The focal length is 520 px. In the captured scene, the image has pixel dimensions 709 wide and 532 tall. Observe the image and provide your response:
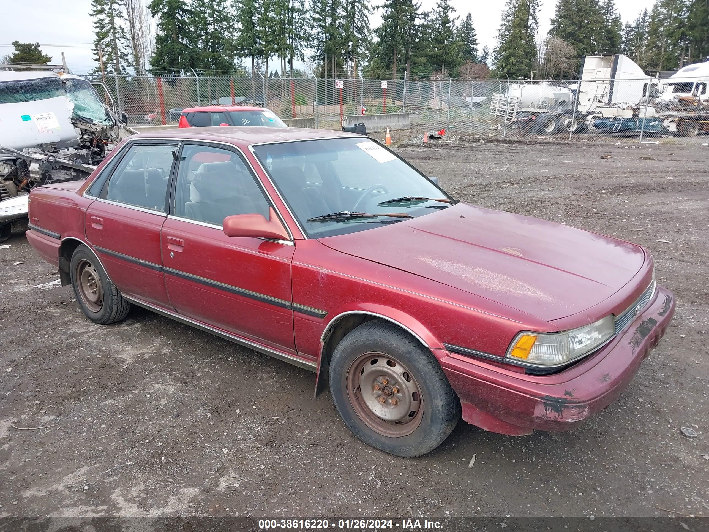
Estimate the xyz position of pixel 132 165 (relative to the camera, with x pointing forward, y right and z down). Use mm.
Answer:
(4094, -1742, -789)

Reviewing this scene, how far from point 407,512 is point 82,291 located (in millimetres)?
3595

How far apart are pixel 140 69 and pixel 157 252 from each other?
4679 centimetres

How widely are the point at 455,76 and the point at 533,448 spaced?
6675 centimetres

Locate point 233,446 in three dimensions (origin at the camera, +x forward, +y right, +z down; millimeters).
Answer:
(2928, -677, 1014)

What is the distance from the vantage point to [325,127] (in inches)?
973

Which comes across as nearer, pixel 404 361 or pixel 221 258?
pixel 404 361

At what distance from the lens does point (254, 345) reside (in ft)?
11.1

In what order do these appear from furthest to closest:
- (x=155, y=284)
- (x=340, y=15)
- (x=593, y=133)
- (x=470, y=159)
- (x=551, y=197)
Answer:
(x=340, y=15) > (x=593, y=133) > (x=470, y=159) > (x=551, y=197) > (x=155, y=284)

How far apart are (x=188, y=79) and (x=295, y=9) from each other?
3926 cm

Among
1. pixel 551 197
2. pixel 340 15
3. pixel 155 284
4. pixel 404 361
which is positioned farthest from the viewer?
pixel 340 15

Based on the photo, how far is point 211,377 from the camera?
3.69 meters

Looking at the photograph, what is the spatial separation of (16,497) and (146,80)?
19641 mm

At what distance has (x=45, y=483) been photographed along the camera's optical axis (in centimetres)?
266

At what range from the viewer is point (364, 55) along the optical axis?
5819 centimetres

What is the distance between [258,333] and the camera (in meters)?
3.27

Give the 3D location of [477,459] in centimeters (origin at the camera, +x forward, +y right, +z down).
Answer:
(278, 66, 103)

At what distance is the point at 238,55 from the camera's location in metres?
51.5

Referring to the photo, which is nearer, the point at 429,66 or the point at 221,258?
the point at 221,258

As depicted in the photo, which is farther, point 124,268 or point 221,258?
point 124,268

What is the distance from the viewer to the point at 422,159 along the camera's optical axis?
15625mm

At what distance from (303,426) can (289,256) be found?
1.02 metres

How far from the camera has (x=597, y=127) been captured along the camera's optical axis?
22.9 metres
